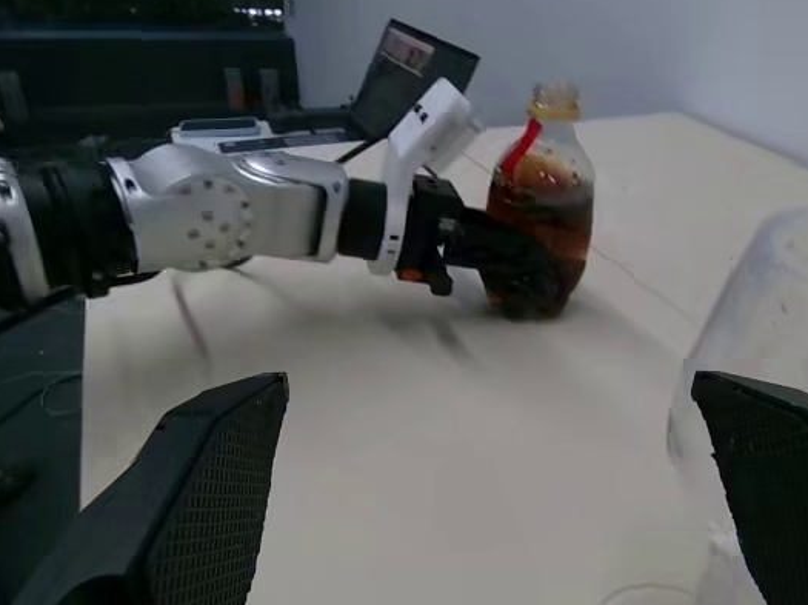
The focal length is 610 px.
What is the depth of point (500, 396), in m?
0.36
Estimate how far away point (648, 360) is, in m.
0.39
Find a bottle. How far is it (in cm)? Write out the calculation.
Position in the image: (540, 191)
Endpoints: (532, 318), (549, 84)
Size in pixels = √((549 − 532)² + (318 − 84)²) = 235 px
Actual size ≈ 15.2 cm
Depth = focal length × actual size / size in pixels = 610 × 15.2 / 235 = 39.5 cm
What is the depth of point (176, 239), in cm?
32.0
